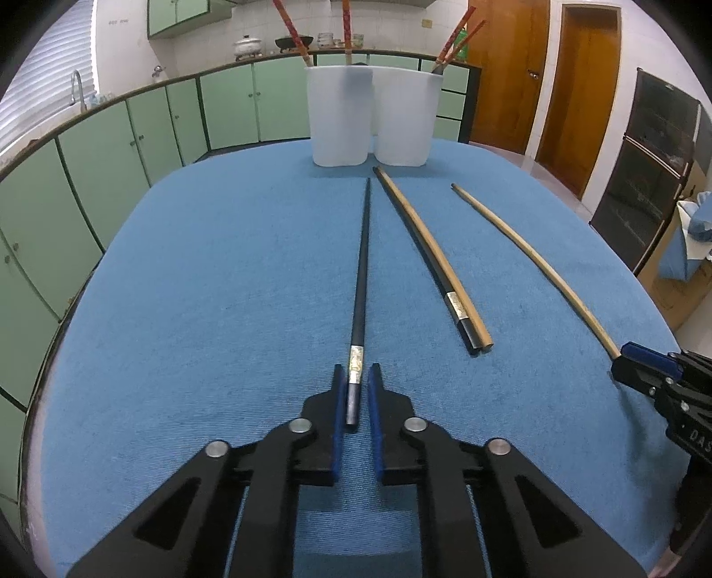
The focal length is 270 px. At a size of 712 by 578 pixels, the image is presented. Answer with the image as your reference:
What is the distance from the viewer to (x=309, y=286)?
0.164 metres

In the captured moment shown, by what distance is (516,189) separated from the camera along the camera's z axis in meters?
0.289

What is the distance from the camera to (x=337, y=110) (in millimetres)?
230

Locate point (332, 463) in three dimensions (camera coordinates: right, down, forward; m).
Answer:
(-0.006, 0.045, 0.067)

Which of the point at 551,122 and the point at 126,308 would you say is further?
the point at 551,122

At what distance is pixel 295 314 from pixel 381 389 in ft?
0.229

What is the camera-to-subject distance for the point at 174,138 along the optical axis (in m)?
1.278

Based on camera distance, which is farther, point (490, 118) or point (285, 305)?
point (490, 118)

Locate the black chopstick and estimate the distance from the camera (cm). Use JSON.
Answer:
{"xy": [361, 271], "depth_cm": 17.0}

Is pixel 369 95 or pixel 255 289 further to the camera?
pixel 369 95

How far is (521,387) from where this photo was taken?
12.1 centimetres

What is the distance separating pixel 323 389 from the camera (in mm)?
122

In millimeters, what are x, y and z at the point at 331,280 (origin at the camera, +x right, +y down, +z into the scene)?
(-15, -13, 168)

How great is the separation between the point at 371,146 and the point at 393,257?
0.213 metres

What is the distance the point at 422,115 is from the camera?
0.242 meters

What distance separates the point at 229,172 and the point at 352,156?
15.5cm

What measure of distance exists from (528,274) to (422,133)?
0.199 m

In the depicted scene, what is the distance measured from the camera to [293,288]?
0.534 ft
